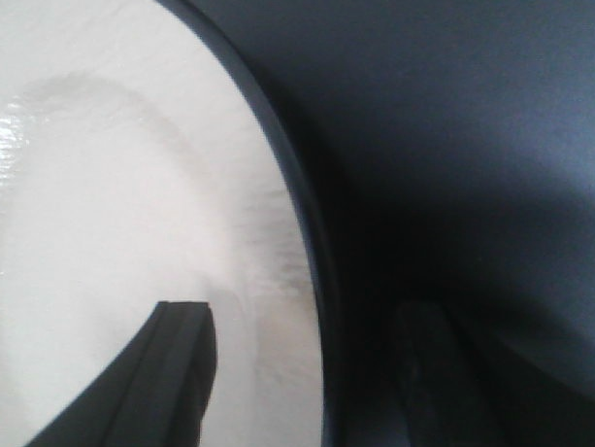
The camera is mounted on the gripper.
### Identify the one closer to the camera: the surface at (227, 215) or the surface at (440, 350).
the surface at (440, 350)

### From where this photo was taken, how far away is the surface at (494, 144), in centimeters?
approx. 10.5 centimetres

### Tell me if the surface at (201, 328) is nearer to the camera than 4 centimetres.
nope

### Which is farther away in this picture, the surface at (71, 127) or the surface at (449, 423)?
the surface at (71, 127)

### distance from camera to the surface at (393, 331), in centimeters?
approx. 10.7 centimetres

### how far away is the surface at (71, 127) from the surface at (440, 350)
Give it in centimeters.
approx. 14.2 centimetres

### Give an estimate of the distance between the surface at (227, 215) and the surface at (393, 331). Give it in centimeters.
approx. 5.4 centimetres

